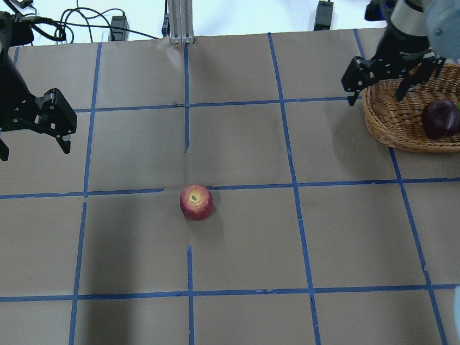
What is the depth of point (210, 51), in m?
1.048
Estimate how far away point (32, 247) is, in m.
0.843
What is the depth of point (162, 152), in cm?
93.1
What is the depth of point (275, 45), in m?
1.046
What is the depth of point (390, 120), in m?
0.908
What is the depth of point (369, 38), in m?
1.038
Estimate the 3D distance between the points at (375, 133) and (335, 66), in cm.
23.1
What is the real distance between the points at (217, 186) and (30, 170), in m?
0.461
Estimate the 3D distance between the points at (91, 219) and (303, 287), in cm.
48.5
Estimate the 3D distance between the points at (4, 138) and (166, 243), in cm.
51.1
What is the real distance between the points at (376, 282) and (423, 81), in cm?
39.6
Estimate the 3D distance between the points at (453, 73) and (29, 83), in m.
1.080
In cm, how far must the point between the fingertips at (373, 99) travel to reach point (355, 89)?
7.0
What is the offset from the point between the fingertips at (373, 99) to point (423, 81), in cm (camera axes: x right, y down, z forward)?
6.4, -1.8, -5.2
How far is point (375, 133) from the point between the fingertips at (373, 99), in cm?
17.2
